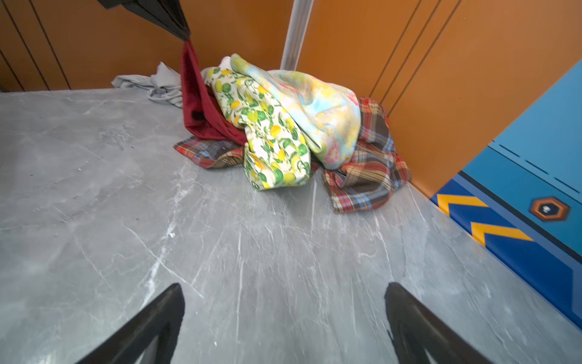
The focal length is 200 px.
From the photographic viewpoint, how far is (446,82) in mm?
433

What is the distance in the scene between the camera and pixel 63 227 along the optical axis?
0.826 feet

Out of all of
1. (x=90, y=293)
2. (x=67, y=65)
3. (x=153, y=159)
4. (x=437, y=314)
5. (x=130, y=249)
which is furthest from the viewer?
(x=67, y=65)

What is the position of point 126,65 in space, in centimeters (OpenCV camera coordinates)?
(-38.9, -25.7, 50.5)

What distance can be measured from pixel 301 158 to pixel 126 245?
0.867ft

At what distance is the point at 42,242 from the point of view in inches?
9.29

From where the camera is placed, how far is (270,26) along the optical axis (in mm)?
654

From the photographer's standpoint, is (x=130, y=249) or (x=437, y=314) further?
(x=437, y=314)

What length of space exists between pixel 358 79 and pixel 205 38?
447mm

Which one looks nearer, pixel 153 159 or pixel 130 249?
pixel 130 249

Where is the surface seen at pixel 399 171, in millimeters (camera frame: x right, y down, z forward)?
(276, -9, 485)

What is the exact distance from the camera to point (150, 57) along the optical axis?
522 mm

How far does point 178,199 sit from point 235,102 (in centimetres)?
21.4

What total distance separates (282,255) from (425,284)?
9.38 inches

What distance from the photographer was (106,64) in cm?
48.3

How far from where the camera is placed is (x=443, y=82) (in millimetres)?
439

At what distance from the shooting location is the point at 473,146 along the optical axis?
42.5cm

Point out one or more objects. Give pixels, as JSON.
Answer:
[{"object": "hexagon emblem", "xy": [549, 208]}, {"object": "blue wall", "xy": [541, 132]}]
